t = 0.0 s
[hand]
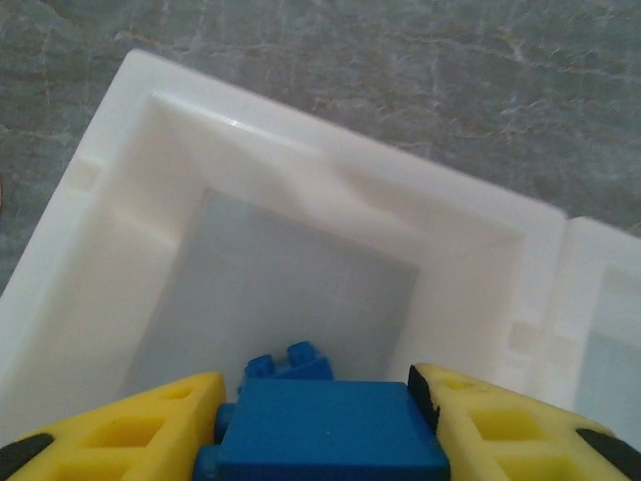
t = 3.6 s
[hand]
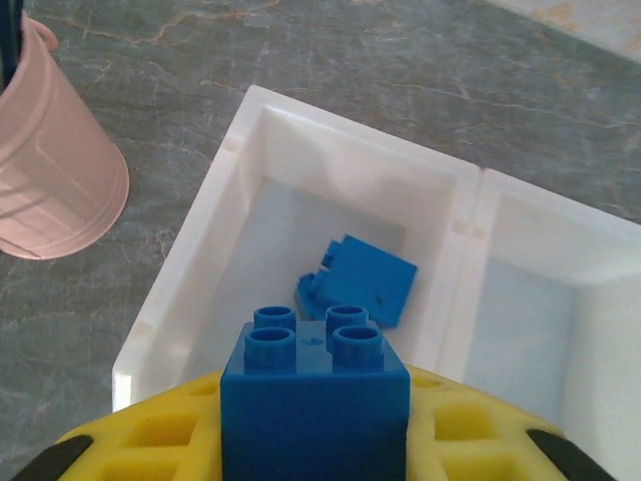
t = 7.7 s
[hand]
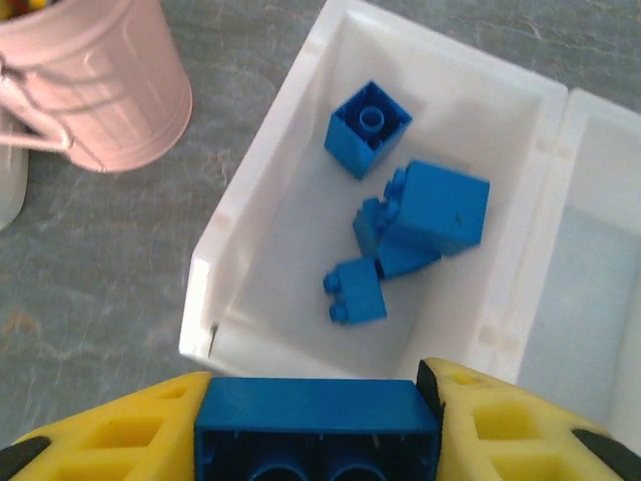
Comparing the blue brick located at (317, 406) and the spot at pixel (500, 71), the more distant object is the spot at pixel (500, 71).
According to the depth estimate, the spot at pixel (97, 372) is 0.209 m from the camera.
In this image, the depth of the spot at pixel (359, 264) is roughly 0.200 m.
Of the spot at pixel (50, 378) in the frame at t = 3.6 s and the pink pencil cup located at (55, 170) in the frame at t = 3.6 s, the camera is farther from the spot at pixel (50, 378) in the frame at t = 3.6 s.
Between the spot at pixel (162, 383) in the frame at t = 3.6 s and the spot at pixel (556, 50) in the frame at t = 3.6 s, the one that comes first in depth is the spot at pixel (162, 383) in the frame at t = 3.6 s.
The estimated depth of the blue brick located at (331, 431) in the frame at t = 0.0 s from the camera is 0.070 m.
